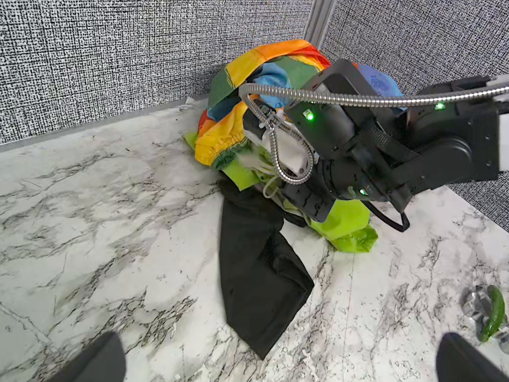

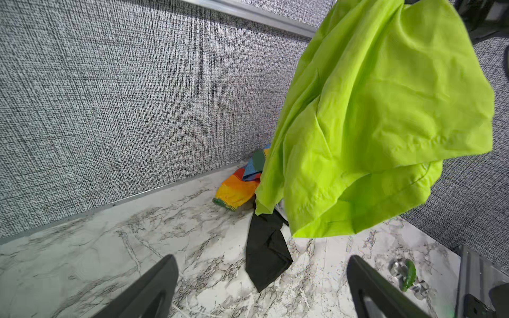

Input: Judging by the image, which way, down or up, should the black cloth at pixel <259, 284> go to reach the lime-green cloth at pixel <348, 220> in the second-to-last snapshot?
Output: up
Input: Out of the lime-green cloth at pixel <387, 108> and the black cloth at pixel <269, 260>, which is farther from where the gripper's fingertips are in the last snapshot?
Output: black cloth
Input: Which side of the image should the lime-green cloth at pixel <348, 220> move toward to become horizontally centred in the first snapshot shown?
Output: left
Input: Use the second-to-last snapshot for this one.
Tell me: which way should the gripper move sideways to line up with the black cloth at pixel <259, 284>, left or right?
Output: left
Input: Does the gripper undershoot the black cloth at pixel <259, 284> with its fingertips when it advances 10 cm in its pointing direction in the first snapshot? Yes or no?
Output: Yes
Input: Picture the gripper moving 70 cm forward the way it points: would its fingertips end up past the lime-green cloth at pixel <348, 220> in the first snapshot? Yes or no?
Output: Yes
